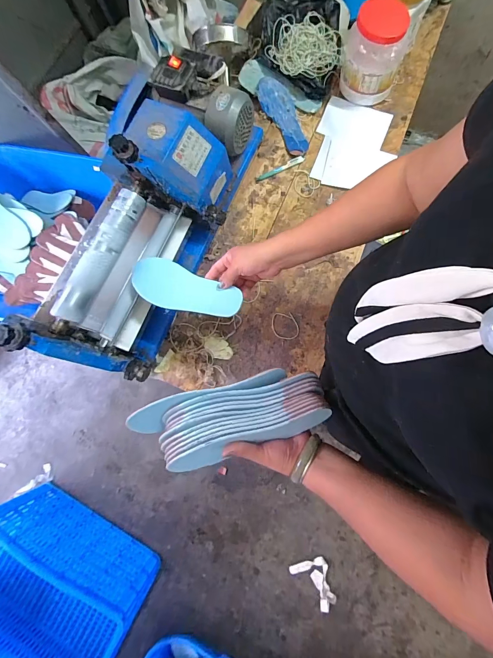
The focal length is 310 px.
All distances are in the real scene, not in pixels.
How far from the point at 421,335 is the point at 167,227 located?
1.875ft

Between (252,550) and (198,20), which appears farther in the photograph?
(252,550)

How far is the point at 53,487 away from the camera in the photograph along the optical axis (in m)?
1.430

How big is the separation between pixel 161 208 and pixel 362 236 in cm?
45.3

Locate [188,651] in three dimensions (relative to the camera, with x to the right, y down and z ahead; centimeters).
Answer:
(-17.6, 103.3, 122.9)

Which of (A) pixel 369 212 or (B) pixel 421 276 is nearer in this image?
(B) pixel 421 276

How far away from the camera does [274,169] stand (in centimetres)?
74.1

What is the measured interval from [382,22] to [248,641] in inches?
76.68

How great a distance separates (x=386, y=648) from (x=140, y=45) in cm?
224.9

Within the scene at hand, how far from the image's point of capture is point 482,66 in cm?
97.9

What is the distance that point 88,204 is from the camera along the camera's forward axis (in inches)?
42.46

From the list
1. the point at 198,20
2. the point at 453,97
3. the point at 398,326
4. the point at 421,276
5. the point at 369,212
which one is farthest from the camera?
the point at 453,97

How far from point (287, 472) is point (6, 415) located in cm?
151.8

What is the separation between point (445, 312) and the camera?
7.21 inches

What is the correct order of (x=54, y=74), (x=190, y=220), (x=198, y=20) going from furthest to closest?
(x=54, y=74) → (x=198, y=20) → (x=190, y=220)

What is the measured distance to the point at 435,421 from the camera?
19.6 centimetres

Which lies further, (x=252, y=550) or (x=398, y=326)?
(x=252, y=550)

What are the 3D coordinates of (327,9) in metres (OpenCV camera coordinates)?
(0.217, -0.867, 0.682)

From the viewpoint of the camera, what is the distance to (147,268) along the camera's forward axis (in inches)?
22.96

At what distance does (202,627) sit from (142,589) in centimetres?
36.5

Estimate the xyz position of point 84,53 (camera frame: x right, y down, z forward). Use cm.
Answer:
(-77.1, -132.9, 135.9)

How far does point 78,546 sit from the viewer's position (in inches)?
49.38

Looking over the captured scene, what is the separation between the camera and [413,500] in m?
0.366
